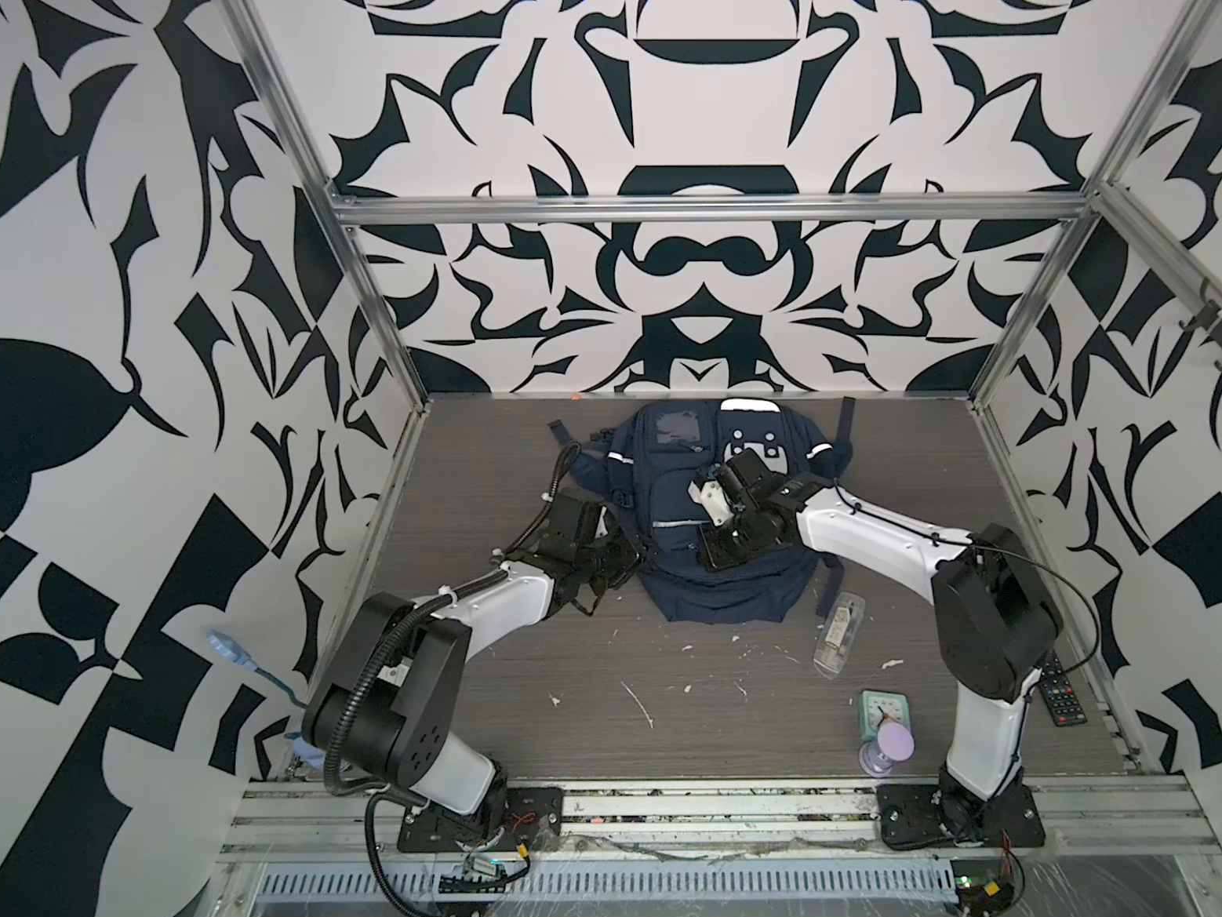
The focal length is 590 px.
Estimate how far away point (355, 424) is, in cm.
106.0
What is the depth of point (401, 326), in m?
1.15
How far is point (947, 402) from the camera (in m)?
1.27
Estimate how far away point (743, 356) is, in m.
1.23
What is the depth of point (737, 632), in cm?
91.8
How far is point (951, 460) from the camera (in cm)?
115.3
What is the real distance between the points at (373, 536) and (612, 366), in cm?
55.6
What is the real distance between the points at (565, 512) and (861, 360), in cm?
78.0
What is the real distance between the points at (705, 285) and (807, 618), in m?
0.61
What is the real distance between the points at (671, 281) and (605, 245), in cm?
13.6
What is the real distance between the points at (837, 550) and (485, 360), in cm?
86.0
